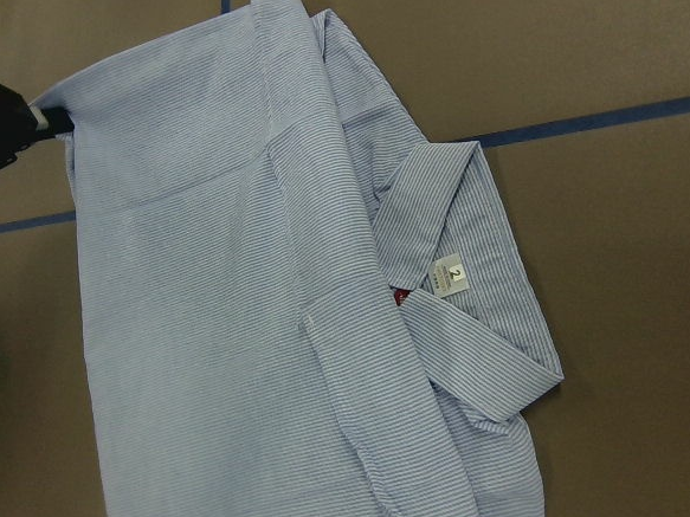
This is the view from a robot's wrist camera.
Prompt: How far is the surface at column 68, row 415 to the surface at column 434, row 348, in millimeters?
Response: roughly 346 mm

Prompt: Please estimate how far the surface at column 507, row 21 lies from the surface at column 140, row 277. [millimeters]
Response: roughly 349 mm

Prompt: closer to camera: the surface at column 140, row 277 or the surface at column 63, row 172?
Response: the surface at column 140, row 277

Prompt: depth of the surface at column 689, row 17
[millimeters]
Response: roughly 336 mm

